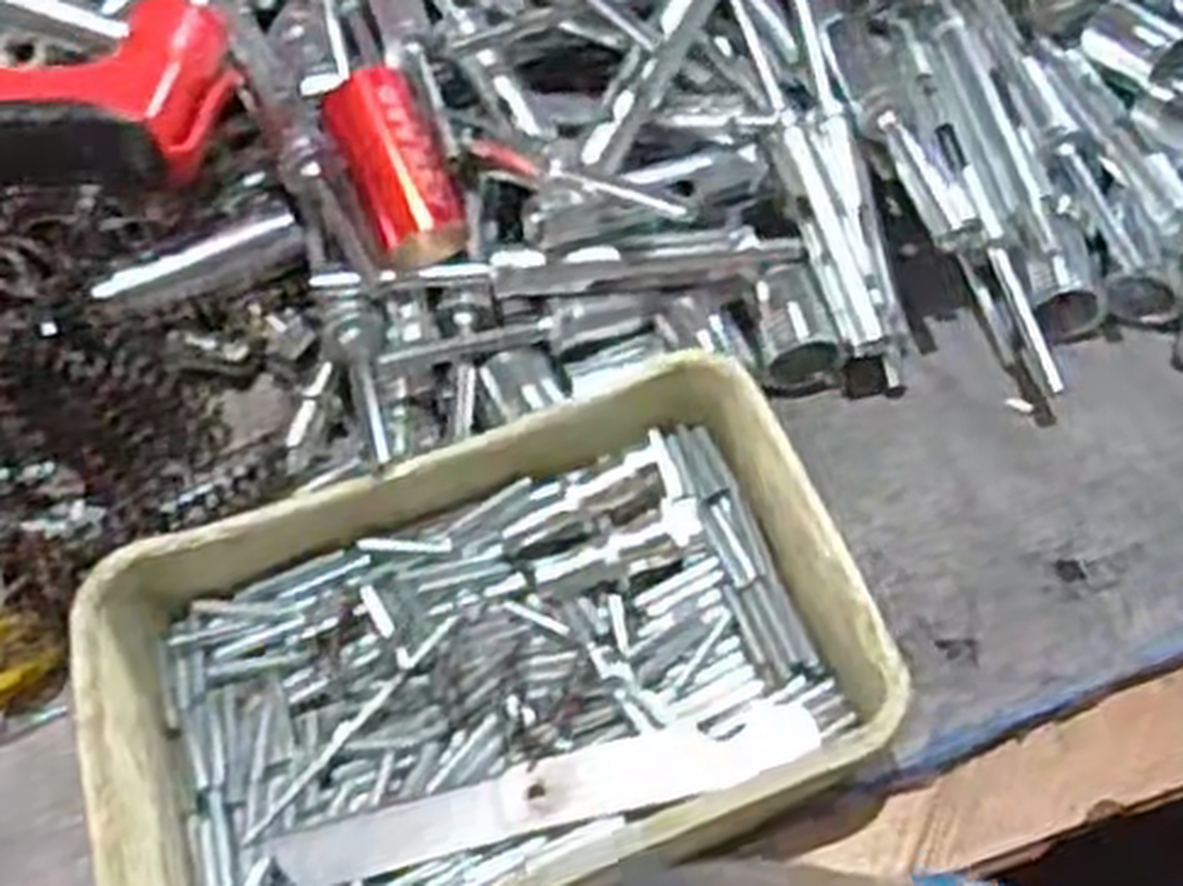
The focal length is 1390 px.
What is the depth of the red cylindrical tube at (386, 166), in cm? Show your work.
Opposite edges: (353, 71), (440, 263)
Actual size ≈ 7.0 cm
Apparent size = sqrt((440 - 353)^2 + (263 - 71)^2) = 211 px
Distance = focal length * actual size / apparent size = 1390 * 7.0 / 211 = 46.1 cm
